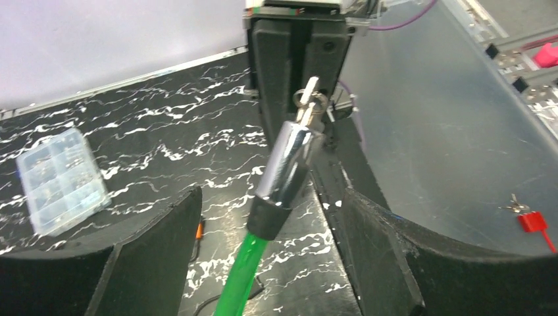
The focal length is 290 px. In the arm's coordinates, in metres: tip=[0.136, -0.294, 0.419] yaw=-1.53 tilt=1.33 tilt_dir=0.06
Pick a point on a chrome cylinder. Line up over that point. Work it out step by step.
Chrome cylinder: at (287, 162)
Where the gripper would land: (284, 269)
Gap right in the image ~ 0.010 m
Gap up in the image ~ 0.008 m
Image right, in the arm's axes = (cos(yaw), sin(yaw)) = (cos(-1.53), sin(-1.53)) = (0.041, -0.999)
Image up, in the arm's axes = (-sin(yaw), cos(yaw)) = (0.999, 0.041)
Move = gap right * image right + gap up * image up = 0.010 * (0.041, -0.999) + 0.008 * (0.999, 0.041) = (0.008, -0.010) m
Target = tip + move = (0.136, -0.294) + (0.008, -0.010) = (0.144, -0.304) m
Length of the move = sqrt(0.008**2 + (-0.010)**2) = 0.013 m
Lined up before moving (within 0.02 m)? 0.013 < 0.02, so yes
